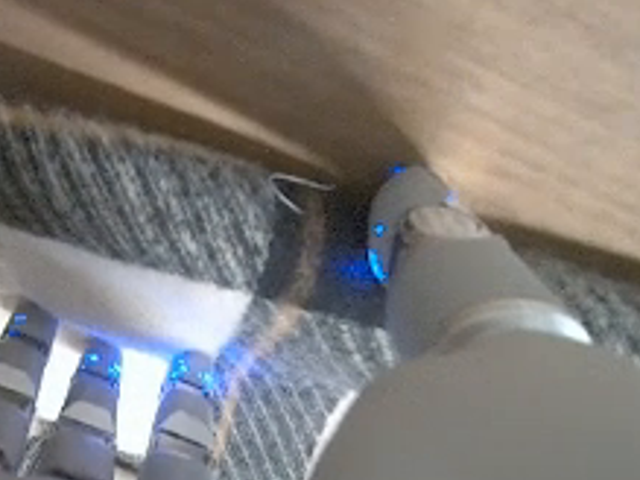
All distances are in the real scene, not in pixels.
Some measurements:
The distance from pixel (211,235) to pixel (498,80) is 5.4 centimetres.
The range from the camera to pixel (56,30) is 11.8 centimetres.
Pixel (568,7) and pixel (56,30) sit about 8.3 centimetres from each other.
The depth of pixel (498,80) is 12.3 centimetres.
